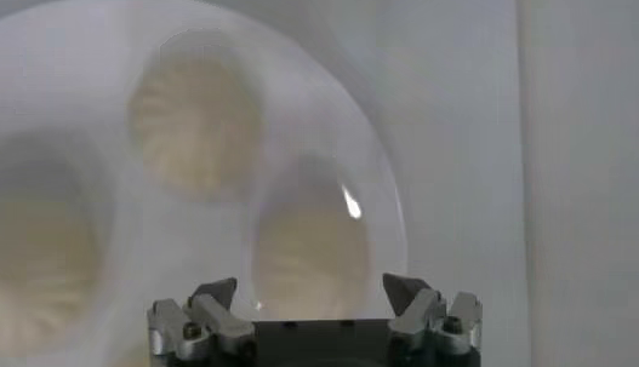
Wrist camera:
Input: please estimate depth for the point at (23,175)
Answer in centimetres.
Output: 21.8
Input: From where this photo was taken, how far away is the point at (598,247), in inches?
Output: 16.1
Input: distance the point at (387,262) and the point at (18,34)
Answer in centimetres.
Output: 26.9
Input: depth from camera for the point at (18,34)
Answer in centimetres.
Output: 21.0
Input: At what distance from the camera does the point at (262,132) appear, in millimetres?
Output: 272
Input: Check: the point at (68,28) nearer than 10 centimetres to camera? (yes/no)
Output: No.
